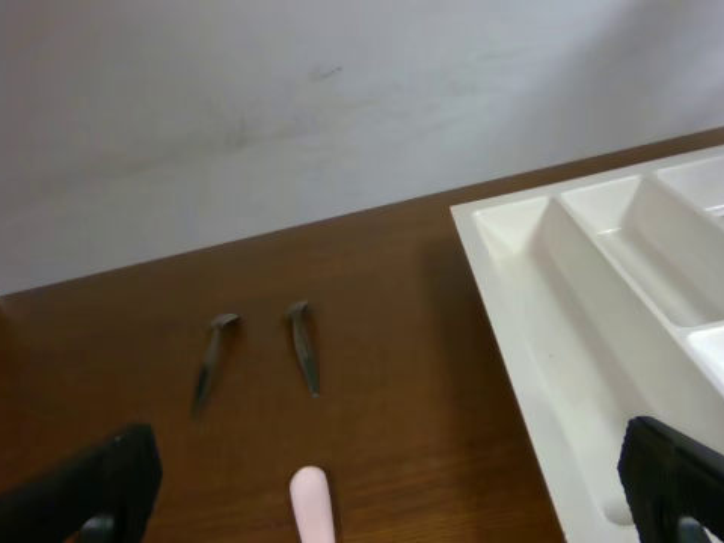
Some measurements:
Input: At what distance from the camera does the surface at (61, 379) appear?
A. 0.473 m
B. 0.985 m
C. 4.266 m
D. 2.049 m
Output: A.
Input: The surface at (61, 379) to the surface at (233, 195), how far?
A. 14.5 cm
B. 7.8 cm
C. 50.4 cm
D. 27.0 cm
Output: D.
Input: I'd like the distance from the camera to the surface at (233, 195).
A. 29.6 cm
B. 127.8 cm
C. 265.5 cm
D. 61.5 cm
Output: D.
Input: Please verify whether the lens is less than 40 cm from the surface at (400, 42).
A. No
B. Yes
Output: A.
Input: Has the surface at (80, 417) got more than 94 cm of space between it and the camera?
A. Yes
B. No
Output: B.
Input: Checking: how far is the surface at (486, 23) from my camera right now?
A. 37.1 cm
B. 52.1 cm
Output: B.
